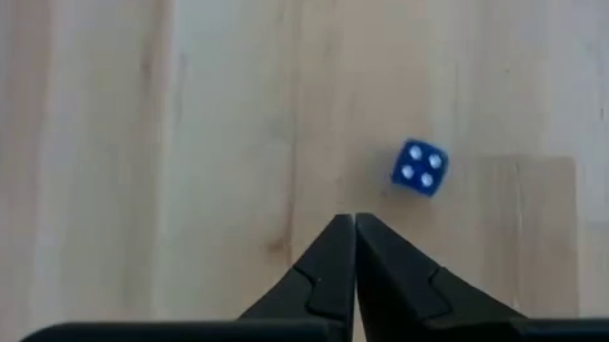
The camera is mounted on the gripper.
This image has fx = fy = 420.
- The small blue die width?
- About 0.6 inches
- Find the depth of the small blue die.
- About 4.9 inches
